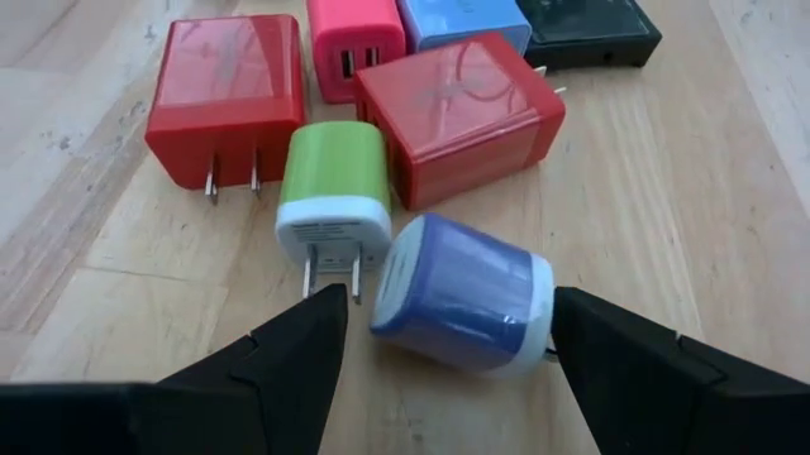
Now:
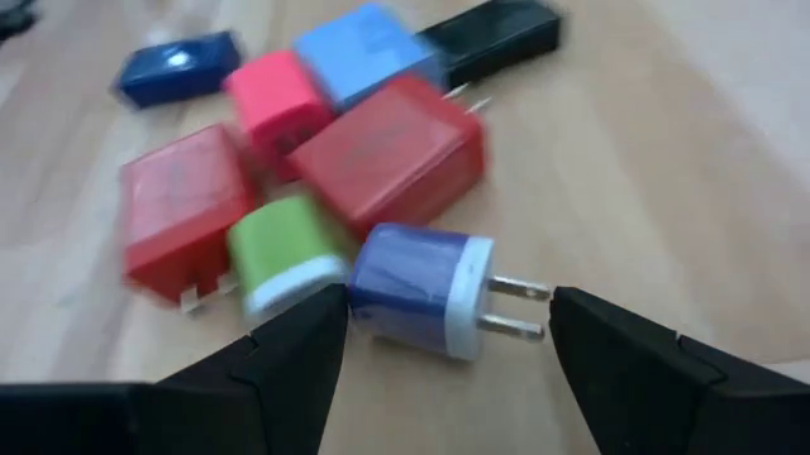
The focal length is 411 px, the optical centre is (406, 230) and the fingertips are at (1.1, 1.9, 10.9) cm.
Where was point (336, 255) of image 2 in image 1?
[384, 204]
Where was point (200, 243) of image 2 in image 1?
[233, 130]
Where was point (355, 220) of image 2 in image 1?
[411, 160]
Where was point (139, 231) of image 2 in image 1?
[168, 96]
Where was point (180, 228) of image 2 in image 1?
[215, 107]
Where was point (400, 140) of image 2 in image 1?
[477, 96]
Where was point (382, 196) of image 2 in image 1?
[447, 143]
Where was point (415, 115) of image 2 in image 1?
[498, 77]
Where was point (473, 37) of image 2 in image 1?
[560, 24]
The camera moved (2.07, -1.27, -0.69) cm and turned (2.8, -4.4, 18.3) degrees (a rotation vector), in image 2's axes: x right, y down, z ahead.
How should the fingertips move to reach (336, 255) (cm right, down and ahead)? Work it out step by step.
In image 1: (384, 204)
Lens distortion: small
Corrected for the turn = (384, 204) rotated by (-2.8, 4.4, -18.3) degrees = (411, 227)
Disparity in x = 411 - 336 = 75 px
Pixels from centre = 411 - 406 = 5 px
Depth = (focal length * move right - pixels from centre * move ahead) / disparity = (411 * 2.07 - 5 * (-0.69)) / 75 = (850.77 - (-3.45)) / 75 = 854.22 / 75 = 11.4 cm
Right of the camera = (x - centre x) * depth / focal length = (336 - 406) * 11.4 / 411 = -1.9 cm
Down from the camera = (y - centre y) * depth / focal length = (255 - 230) * 11.4 / 411 = 0.7 cm
From the fingertips = (right, down, depth) - fingertips = (-1.9, 0.7, 11.4) - (1.1, 1.9, 10.9) = (-3.0, -1.2, 0.5) cm
Is that point where the fingertips would close? maybe
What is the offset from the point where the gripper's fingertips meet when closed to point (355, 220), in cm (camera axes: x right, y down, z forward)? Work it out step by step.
In image 1: (411, 160)
Lens distortion: small
Corrected for the turn = (411, 160) rotated by (-2.8, 4.4, -18.3) degrees = (423, 177)
Disparity in x = 423 - 355 = 68 px
Pixels from centre = 423 - 406 = 17 px
Depth = (focal length * move right - pixels from centre * move ahead) / disparity = (411 * 2.07 - 17 * (-0.69)) / 68 = (850.77 - (-11.73)) / 68 = 862.5 / 68 = 12.7 cm
Right of the camera = (x - centre x) * depth / focal length = (355 - 406) * 12.7 / 411 = -1.6 cm
Down from the camera = (y - centre y) * depth / focal length = (220 - 230) * 12.7 / 411 = -0.3 cm
From the fingertips = (right, down, depth) - fingertips = (-1.6, -0.3, 12.7) - (1.1, 1.9, 10.9) = (-2.7, -2.2, 1.8) cm
Is that point where the fingertips would close? no
